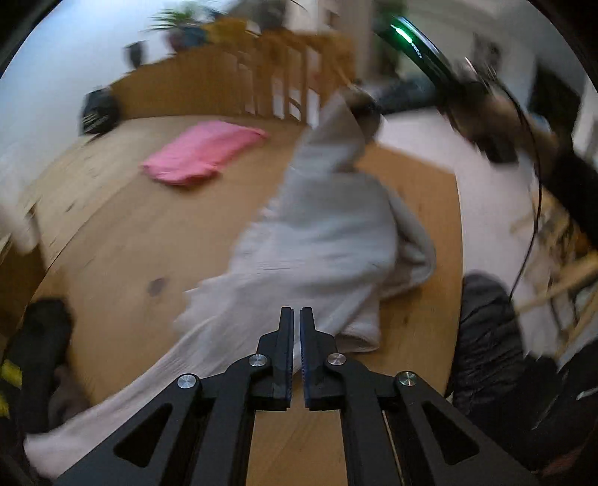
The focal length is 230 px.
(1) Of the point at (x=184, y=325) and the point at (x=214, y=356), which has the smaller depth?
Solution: the point at (x=214, y=356)
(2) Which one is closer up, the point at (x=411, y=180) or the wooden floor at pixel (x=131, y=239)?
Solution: the wooden floor at pixel (x=131, y=239)
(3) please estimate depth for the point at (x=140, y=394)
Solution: 165 millimetres
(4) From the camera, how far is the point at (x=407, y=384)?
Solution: 62 millimetres
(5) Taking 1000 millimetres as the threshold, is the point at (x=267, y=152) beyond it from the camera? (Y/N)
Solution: N
